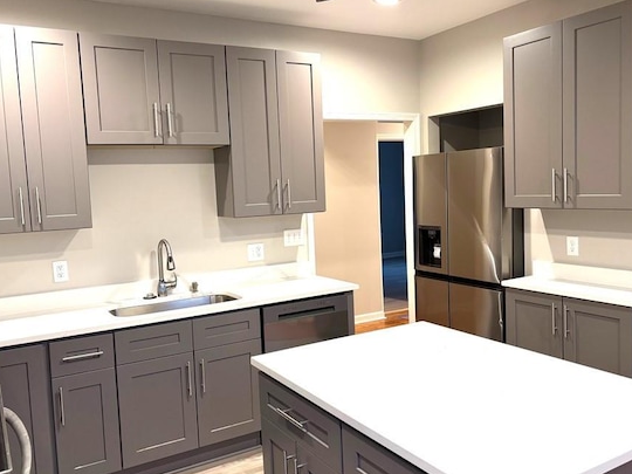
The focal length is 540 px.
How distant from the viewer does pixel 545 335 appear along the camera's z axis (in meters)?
3.21

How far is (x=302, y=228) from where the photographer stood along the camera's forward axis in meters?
4.03

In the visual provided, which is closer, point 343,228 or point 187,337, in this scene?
point 187,337

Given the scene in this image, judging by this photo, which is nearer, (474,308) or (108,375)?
(108,375)

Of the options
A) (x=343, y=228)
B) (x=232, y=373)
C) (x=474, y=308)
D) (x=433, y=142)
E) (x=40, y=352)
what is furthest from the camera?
(x=343, y=228)

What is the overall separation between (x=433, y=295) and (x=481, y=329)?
1.78ft

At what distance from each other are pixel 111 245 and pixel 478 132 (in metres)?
3.16

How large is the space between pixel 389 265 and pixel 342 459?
351 inches

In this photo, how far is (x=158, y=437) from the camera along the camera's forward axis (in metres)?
2.96

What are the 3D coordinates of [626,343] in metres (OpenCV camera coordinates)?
(1.59, 0.54, 2.80)

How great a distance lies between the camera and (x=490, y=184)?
3635mm

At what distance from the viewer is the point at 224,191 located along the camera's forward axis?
11.6ft

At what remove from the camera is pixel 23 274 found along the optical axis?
311cm

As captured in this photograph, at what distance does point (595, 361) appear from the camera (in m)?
2.95

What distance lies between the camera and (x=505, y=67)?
135 inches

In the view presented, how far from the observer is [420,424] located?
140 centimetres

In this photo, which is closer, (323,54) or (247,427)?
(247,427)

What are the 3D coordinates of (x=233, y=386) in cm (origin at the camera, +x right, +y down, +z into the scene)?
(-48, 87, 315)

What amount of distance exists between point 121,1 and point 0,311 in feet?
6.47

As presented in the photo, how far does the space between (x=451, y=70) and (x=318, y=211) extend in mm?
1649

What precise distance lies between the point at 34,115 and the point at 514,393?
264cm

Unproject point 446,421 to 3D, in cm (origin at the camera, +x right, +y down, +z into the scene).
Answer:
(34, 48, 141)

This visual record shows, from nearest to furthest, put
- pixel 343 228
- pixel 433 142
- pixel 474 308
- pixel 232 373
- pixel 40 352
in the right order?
pixel 40 352 < pixel 232 373 < pixel 474 308 < pixel 433 142 < pixel 343 228
